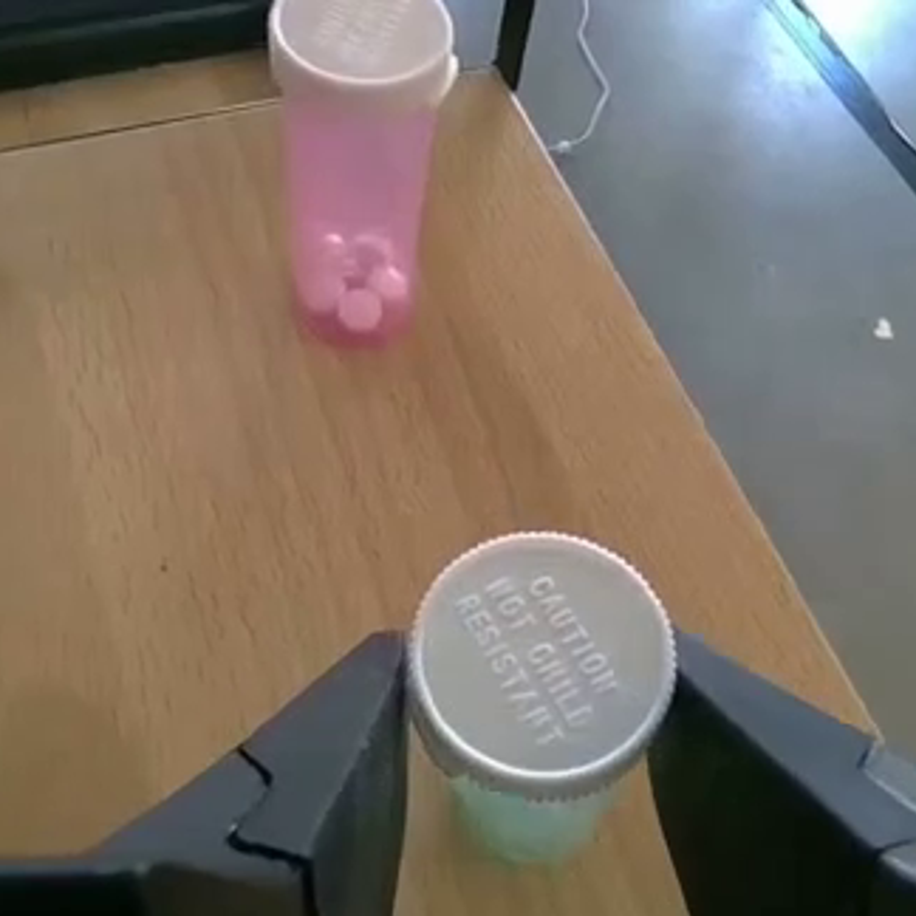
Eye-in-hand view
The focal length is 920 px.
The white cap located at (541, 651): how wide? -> 2.6 cm
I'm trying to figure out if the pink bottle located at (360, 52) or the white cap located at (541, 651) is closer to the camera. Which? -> the white cap
